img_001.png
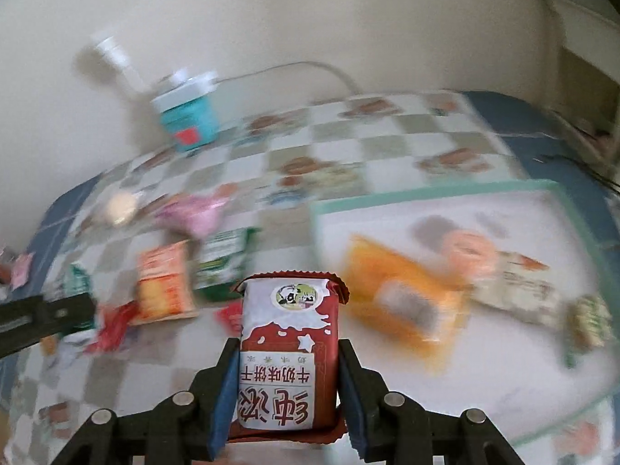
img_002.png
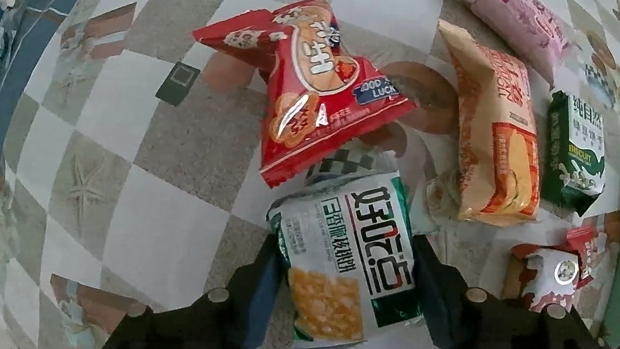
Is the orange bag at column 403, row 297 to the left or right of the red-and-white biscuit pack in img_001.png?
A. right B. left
A
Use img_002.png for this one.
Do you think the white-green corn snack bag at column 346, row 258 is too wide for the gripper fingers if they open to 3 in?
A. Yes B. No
B
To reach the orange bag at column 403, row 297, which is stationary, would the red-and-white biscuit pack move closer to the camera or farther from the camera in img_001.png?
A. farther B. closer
A
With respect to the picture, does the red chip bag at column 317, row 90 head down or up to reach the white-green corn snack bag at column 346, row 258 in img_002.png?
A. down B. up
A
